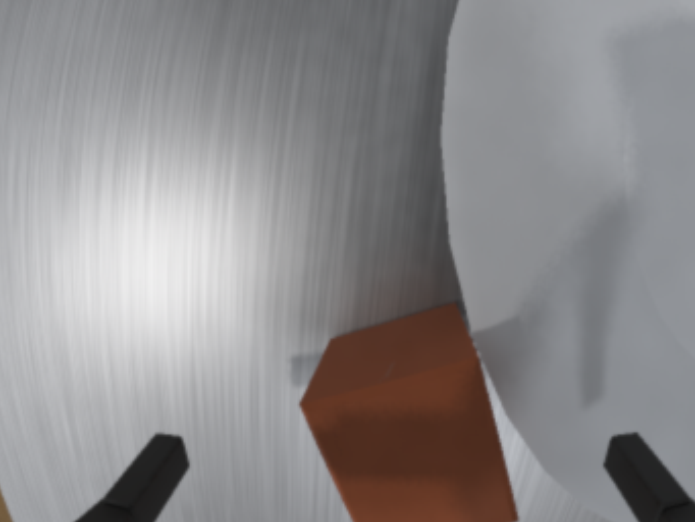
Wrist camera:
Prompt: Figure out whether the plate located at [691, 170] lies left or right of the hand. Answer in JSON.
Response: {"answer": "right"}

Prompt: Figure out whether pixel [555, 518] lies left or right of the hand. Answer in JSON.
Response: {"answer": "right"}

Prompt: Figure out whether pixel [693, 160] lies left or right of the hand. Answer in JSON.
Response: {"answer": "right"}

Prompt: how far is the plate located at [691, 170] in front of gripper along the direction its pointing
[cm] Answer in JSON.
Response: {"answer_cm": 2.7}

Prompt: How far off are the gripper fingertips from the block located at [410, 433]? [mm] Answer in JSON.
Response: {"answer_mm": 10}

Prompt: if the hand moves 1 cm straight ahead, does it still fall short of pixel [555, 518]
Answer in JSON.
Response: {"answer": true}

